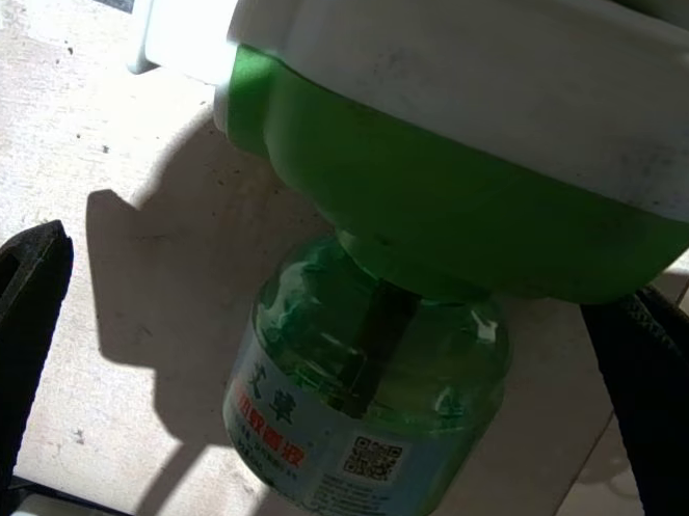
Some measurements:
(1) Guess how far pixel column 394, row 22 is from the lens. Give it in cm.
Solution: 7.9 cm.
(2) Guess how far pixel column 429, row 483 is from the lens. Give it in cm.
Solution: 10.9 cm.
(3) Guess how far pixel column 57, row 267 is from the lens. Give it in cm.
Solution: 10.9 cm.
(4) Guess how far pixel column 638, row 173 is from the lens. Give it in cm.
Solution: 8.0 cm.
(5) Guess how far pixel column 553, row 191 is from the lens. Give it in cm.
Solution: 8.1 cm.
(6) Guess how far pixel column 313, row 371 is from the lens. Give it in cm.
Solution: 10.3 cm.
